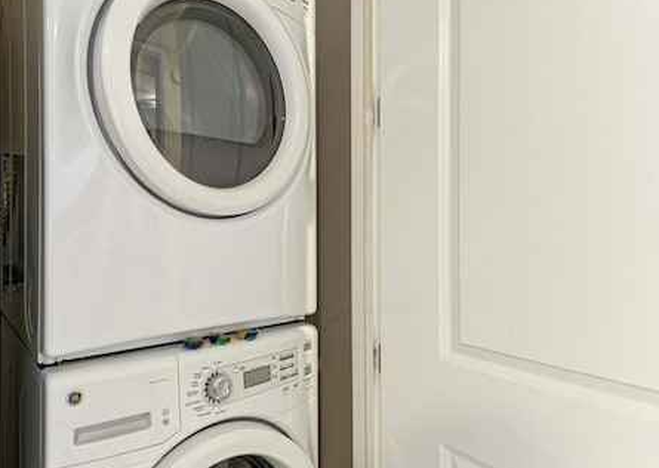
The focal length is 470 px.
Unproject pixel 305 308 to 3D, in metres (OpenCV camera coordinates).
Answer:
(-0.06, 0.17, 1.10)

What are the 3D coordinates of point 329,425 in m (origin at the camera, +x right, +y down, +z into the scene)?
(-0.01, 0.56, 1.38)

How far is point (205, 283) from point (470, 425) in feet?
1.84

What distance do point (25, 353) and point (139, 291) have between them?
0.27 m

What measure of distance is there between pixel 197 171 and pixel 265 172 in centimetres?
14

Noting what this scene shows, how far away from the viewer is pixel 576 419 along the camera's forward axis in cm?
77

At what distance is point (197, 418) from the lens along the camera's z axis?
86cm

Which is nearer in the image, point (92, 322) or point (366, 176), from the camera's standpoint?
point (92, 322)

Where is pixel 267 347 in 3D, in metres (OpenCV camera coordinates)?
(-0.14, 0.24, 1.00)

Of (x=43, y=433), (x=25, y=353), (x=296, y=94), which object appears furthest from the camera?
(x=296, y=94)

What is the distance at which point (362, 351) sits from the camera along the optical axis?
1160 mm

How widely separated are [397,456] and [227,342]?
0.46m

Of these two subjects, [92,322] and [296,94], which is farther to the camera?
[296,94]

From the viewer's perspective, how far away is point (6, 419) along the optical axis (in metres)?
0.97

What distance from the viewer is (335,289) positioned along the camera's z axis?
4.34 feet

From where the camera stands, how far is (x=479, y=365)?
2.95ft

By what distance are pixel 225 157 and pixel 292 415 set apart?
0.58 metres

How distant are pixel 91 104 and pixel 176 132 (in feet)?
0.57

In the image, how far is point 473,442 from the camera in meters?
0.91

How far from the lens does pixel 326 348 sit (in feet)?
4.55

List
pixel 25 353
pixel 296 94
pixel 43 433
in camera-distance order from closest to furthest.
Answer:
pixel 43 433 < pixel 25 353 < pixel 296 94

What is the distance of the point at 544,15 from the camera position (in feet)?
2.58
